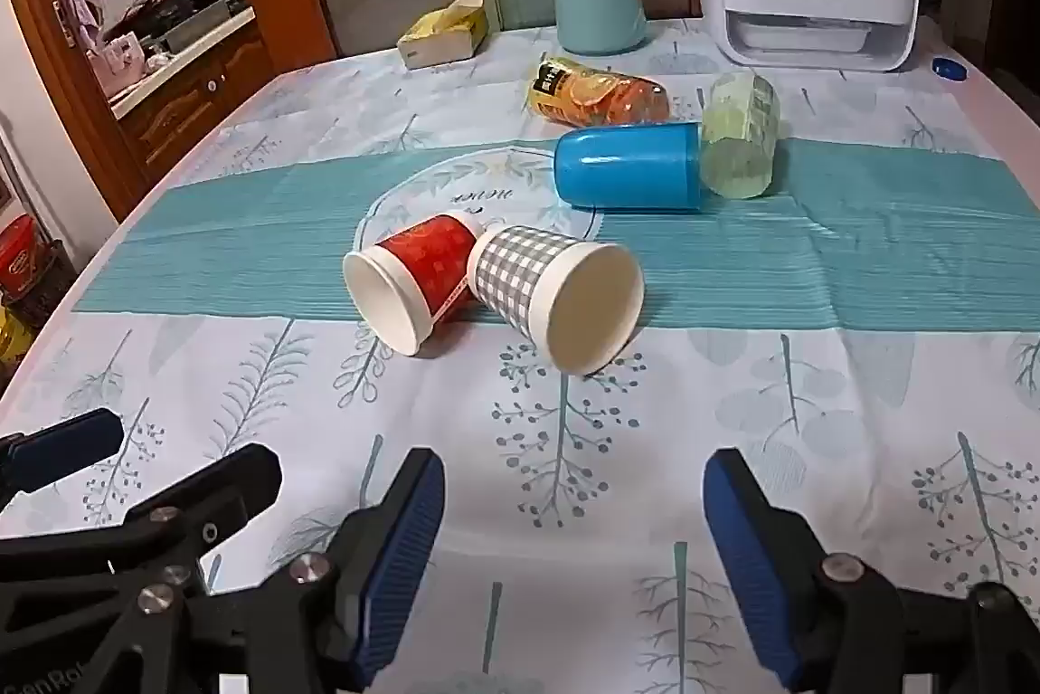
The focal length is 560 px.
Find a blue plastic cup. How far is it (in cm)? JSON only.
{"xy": [624, 166], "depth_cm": 36.8}
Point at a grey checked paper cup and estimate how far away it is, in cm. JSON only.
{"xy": [569, 293], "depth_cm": 27.4}
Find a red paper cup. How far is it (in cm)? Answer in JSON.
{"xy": [408, 281], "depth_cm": 29.4}
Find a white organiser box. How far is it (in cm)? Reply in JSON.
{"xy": [850, 15], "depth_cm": 49.1}
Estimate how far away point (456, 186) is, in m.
0.46
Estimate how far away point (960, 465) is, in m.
0.23
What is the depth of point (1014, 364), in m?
0.27
